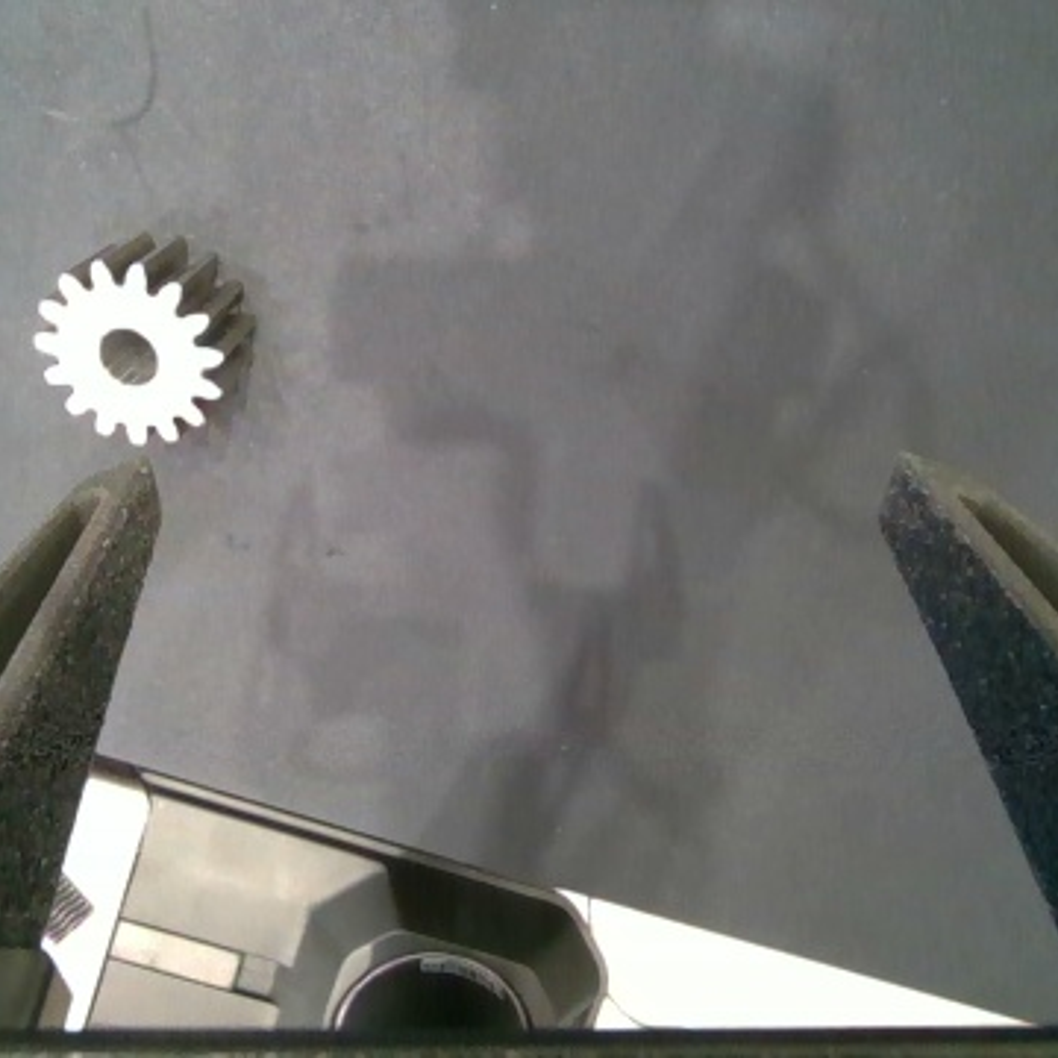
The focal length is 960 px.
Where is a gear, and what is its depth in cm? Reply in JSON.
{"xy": [142, 312], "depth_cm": 23.9}
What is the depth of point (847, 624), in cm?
29.3
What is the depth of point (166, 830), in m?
0.437
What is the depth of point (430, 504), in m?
0.290
